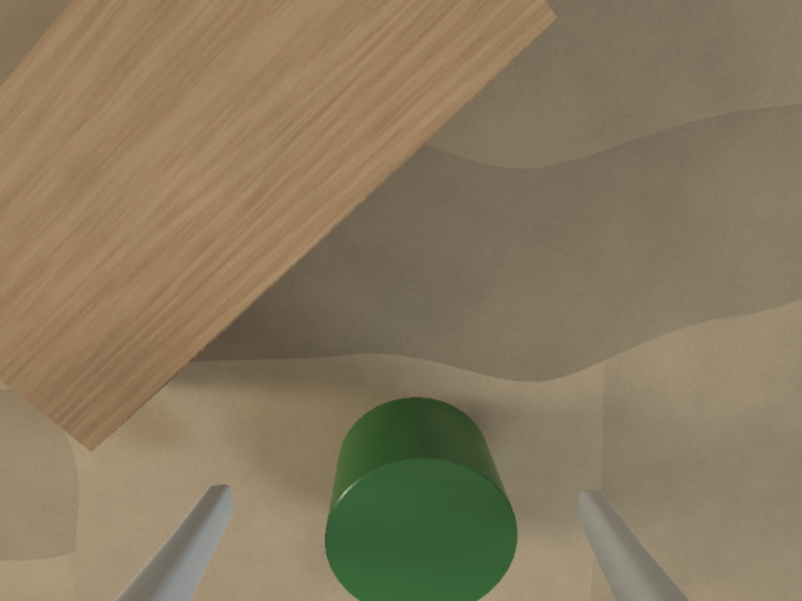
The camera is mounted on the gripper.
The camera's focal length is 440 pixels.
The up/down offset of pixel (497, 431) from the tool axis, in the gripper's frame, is 0.6 cm up.
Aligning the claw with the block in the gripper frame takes 3.6 cm left and 8.0 cm up.
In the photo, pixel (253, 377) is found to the left of the gripper.
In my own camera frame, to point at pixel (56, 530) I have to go down.
